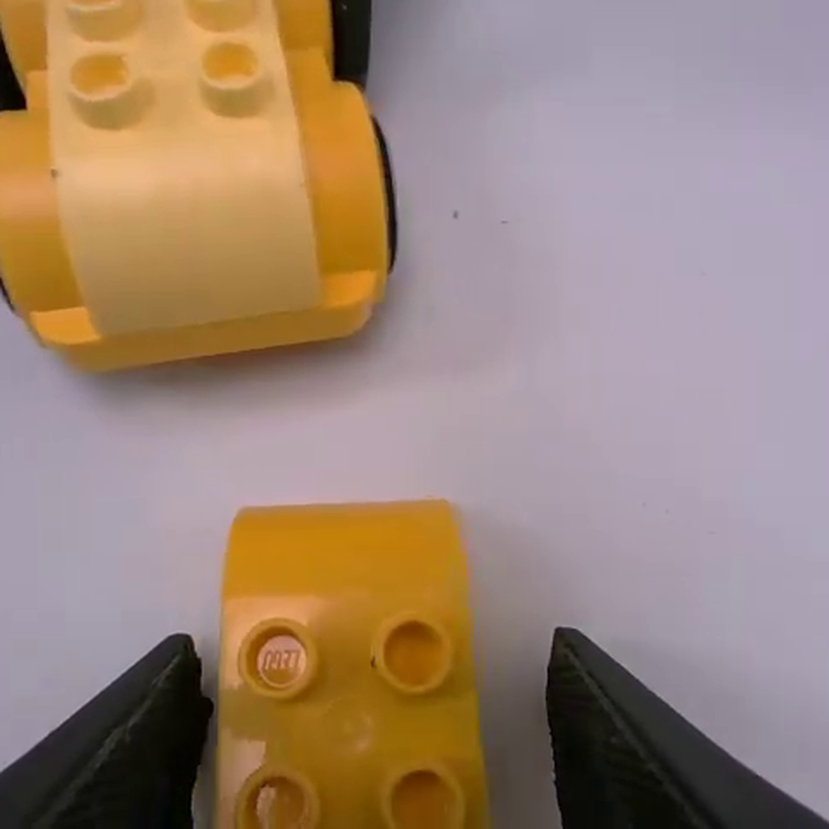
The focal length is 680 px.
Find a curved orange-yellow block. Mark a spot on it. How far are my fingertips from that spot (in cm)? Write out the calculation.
Where the fingertips would meet: at (376, 670), depth ≈ 9.5 cm
Curved orange-yellow block: at (349, 693), depth ≈ 7.9 cm
Ahead = object depth - fingertip depth = 7.9 - 9.5 = -1.6 cm
Right of the fingertips ≈ -0.3 cm
Down from the fingertips ≈ -0.3 cm
Straight-line distance = sqrt(ahead^2 + right^2 + down^2) = sqrt((-1.6)^2 + (-0.3)^2 + (-0.3)^2) = 1.7 cm
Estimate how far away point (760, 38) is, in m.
0.148
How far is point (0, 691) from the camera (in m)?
0.100
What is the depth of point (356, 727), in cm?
7.8
